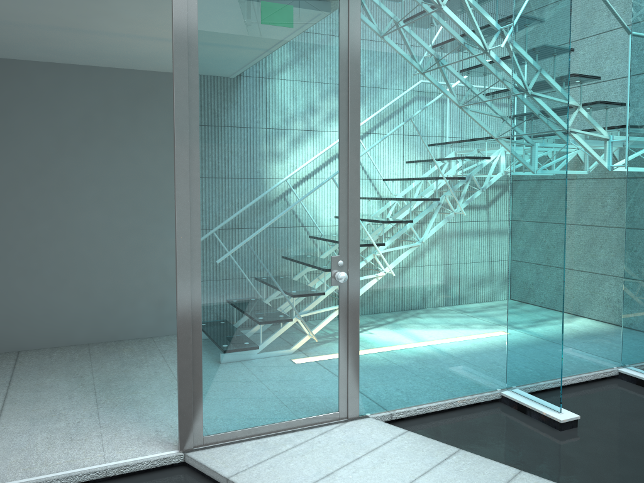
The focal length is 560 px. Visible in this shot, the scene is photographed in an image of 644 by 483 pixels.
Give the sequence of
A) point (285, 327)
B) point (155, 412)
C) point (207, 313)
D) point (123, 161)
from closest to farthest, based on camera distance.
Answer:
1. point (207, 313)
2. point (285, 327)
3. point (155, 412)
4. point (123, 161)

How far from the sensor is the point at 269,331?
2527 millimetres

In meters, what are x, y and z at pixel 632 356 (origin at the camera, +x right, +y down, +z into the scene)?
(1.92, 0.83, 3.44)

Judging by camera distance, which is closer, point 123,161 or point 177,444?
point 177,444

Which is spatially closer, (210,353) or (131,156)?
(210,353)

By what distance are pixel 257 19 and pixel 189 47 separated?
0.33 m

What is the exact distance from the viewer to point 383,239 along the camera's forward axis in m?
2.75

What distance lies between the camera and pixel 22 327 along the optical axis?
12.7 feet

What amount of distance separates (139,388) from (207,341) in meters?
1.00

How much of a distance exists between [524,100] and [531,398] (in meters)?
1.58

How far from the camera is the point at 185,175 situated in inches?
91.4

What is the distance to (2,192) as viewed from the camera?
3.78m

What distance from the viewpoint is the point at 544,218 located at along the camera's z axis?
284 cm

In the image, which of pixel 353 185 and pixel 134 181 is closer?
pixel 353 185

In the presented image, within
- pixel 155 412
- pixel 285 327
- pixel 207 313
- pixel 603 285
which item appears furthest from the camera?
pixel 603 285

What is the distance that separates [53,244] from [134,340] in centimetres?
90

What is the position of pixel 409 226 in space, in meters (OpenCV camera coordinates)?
(0.44, 0.02, 2.81)

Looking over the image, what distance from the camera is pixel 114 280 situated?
4110mm

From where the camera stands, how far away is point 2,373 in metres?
3.41

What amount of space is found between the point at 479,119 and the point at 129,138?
2526 mm

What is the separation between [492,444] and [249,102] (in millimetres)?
1913

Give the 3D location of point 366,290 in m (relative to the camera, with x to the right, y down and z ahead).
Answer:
(0.22, 0.34, 2.72)

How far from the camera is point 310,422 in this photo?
263 cm
